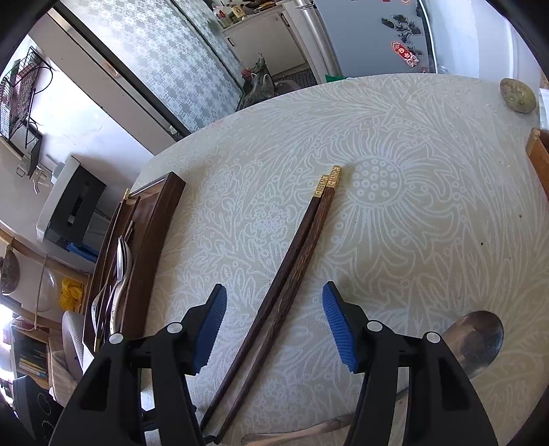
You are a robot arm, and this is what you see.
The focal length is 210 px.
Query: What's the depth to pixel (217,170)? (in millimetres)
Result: Pixel (217,170) sits about 248 millimetres away.
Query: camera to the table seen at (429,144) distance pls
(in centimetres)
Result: I'd estimate 14 centimetres.
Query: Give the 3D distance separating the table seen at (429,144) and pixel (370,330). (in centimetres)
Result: Best guess: 16 centimetres.
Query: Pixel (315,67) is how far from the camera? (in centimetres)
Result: Maybe 89 centimetres.
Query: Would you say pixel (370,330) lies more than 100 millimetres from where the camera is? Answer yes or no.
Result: No.
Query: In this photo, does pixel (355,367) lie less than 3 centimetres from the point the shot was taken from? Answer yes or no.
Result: No.
